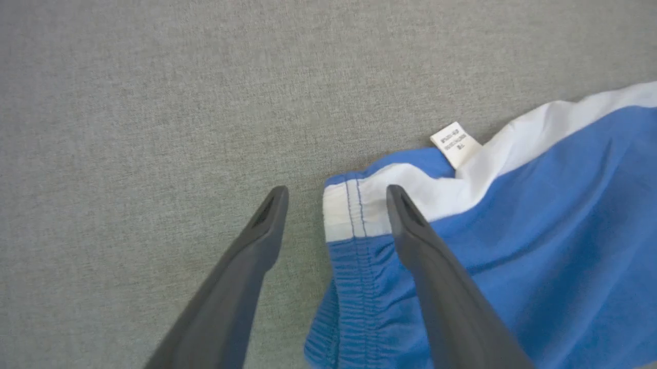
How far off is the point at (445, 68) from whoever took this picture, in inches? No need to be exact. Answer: Roughly 6 in.
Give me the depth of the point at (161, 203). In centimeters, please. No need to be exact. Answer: Around 15 cm.
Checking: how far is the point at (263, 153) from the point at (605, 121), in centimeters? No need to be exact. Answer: About 23 cm apart.
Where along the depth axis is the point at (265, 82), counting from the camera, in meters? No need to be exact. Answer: 0.15 m from the camera.
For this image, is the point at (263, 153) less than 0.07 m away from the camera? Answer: No
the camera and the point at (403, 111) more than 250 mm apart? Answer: No
